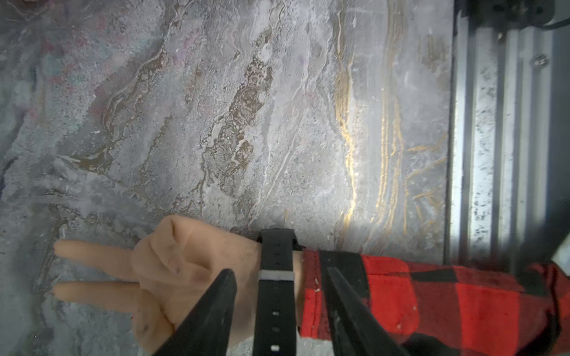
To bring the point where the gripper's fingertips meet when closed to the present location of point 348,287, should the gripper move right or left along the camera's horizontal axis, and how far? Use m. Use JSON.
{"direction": "right", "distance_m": 0.027}

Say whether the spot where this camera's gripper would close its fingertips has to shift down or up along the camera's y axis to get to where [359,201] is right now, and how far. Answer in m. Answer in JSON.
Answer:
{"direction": "up", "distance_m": 0.022}

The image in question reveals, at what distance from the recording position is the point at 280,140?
0.607 ft

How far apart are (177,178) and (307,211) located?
12.3 cm

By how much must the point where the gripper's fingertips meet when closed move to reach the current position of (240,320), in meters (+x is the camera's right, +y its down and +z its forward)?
(-0.027, 0.045, 0.038)

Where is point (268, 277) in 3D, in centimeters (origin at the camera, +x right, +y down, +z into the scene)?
(-0.7, 6.2, 12.2)

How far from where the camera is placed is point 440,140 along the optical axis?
188 mm

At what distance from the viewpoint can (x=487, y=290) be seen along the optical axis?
0.130 meters

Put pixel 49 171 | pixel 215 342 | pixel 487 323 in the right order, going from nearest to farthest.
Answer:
pixel 215 342 → pixel 487 323 → pixel 49 171

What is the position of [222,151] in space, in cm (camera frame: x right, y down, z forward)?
(-5.3, -1.6, 18.4)

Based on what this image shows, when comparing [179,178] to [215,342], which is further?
[179,178]

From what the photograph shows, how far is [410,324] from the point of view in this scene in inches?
5.00

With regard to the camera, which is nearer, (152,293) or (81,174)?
(152,293)

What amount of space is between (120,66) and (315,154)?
19.4 centimetres

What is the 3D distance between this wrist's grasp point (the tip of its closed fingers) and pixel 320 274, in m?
0.047

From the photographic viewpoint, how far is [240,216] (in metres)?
0.184

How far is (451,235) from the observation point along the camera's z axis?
0.618ft

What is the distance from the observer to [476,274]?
0.458ft

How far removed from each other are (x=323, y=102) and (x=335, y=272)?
14.1cm

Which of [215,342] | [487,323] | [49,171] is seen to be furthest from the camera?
[49,171]

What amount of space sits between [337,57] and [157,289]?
231mm

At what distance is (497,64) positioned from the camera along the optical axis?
18.9cm

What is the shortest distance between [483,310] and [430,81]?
0.571ft

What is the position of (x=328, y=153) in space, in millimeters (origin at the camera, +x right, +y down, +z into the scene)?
(45, -14, 186)

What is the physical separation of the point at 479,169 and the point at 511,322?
11.9cm

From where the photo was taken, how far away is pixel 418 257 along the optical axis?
0.617ft
